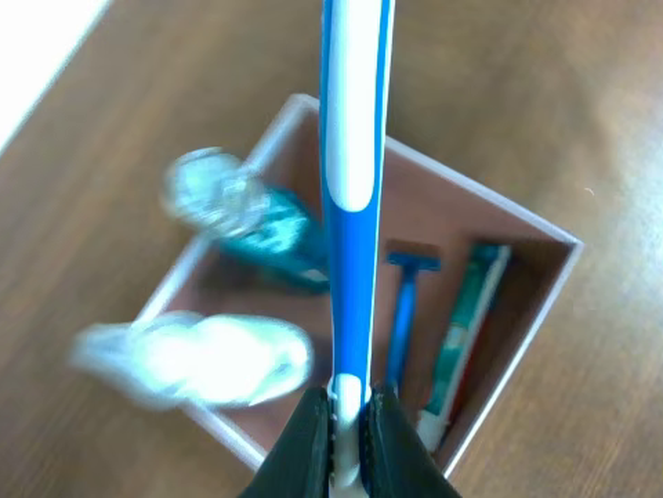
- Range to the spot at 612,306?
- 301 millimetres.
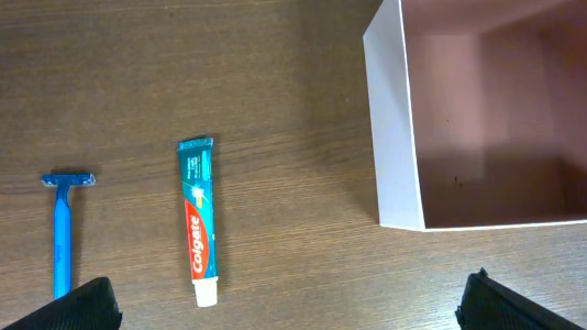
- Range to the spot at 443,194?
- 342 millimetres.
